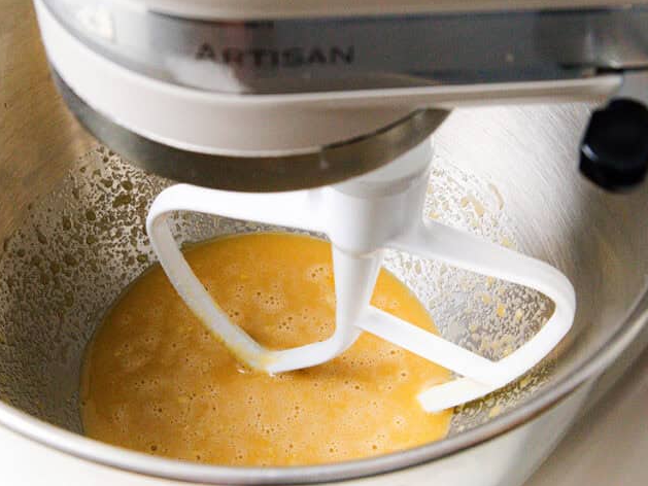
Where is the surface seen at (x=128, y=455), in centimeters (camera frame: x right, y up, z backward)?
(-6, -7, -32)

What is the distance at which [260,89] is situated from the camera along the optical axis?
0.87 ft

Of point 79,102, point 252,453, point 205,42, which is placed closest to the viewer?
point 205,42

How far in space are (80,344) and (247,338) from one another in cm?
11

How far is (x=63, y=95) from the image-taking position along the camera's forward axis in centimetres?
32

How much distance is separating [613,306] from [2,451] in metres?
0.26

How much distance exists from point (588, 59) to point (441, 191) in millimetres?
364

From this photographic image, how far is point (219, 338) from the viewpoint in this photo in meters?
0.61

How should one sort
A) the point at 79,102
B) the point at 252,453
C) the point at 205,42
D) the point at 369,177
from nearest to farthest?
the point at 205,42 → the point at 79,102 → the point at 369,177 → the point at 252,453

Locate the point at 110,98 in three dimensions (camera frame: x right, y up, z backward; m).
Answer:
(-0.06, 0.04, -0.28)

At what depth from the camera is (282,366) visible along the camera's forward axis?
1.95ft

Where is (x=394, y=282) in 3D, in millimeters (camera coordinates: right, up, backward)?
(48, -27, -676)

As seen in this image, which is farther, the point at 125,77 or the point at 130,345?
the point at 130,345

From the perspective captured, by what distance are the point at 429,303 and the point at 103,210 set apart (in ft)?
0.73

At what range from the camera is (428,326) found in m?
0.65

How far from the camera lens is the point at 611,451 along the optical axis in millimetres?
443

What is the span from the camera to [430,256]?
45 centimetres

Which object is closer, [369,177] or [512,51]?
[512,51]

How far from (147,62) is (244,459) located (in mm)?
357

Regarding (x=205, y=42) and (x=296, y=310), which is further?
(x=296, y=310)

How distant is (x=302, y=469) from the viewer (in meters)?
0.32

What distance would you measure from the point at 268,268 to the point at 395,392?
13 centimetres

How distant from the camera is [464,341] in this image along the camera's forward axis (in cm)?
62
